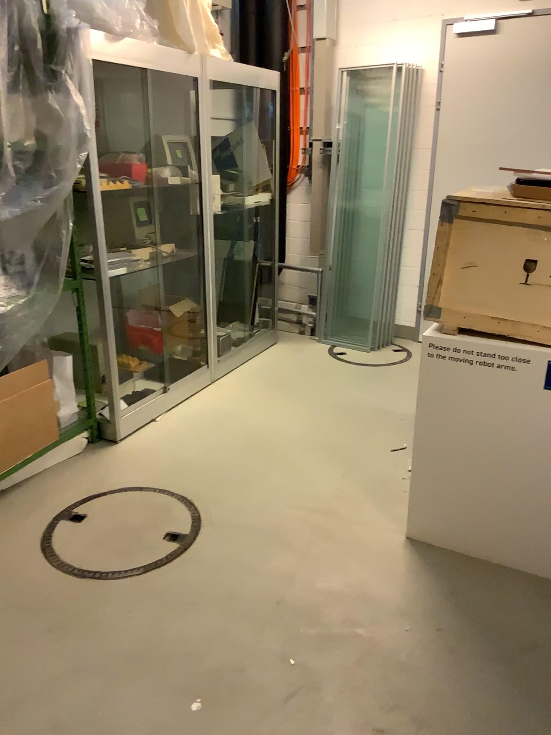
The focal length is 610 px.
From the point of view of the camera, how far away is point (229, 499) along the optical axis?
280 cm

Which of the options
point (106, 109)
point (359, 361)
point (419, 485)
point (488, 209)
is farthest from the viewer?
point (359, 361)

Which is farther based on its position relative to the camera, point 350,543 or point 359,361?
point 359,361

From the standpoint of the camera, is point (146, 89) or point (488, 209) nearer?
point (488, 209)

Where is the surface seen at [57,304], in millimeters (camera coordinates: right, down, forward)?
(-1025, -260, 2887)

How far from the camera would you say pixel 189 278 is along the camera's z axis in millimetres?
3984

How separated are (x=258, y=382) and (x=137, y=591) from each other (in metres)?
2.09

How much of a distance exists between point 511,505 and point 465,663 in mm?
612

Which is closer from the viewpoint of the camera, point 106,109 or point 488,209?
point 488,209

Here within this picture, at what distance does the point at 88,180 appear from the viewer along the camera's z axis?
9.49 feet

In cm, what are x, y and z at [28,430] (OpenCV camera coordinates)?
(-115, 33, 287)

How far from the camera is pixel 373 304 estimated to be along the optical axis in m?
4.78

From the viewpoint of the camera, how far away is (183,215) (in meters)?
3.97

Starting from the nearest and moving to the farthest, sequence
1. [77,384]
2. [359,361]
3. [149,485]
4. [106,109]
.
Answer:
[149,485] → [77,384] → [106,109] → [359,361]

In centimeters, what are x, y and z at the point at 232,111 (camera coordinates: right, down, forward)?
(-28, -165, 407)

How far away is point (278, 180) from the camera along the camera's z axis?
4.59 meters

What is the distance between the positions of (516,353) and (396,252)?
2.84 meters

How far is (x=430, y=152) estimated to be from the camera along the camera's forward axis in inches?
180

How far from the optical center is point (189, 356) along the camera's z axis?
4098 mm

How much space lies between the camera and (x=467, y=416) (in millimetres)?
2244

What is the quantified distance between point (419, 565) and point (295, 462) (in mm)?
939

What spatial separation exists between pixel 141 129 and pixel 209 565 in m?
3.14

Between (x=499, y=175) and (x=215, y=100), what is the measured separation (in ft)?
6.66
